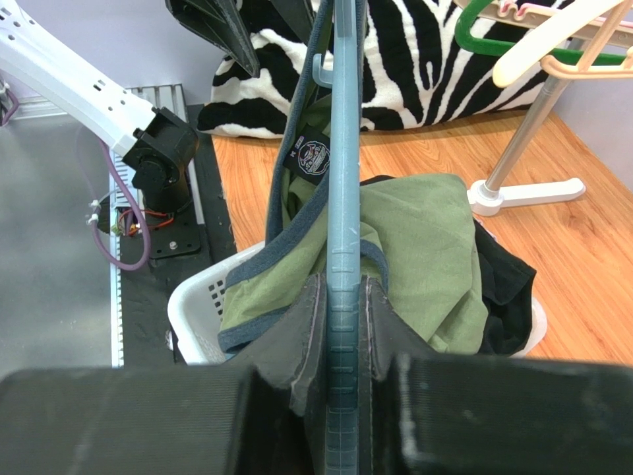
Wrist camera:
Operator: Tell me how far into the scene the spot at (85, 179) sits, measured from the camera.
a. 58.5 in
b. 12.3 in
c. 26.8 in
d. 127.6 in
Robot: c
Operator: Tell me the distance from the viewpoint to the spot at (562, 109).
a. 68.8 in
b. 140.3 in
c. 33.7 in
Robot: c
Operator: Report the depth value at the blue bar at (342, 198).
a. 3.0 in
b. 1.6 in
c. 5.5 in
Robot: c
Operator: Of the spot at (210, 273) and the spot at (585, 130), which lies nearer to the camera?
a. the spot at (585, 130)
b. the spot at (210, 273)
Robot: b
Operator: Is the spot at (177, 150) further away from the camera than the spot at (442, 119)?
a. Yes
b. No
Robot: b
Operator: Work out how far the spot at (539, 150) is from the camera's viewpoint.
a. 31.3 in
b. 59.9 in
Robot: a
